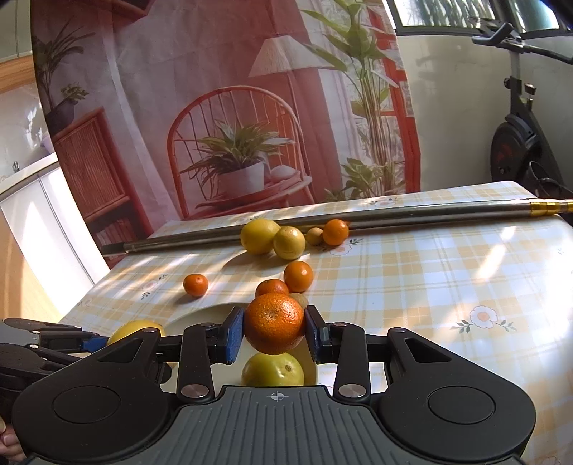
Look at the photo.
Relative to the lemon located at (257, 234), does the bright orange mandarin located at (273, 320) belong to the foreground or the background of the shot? the foreground
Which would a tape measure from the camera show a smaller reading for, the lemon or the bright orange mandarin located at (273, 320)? the bright orange mandarin
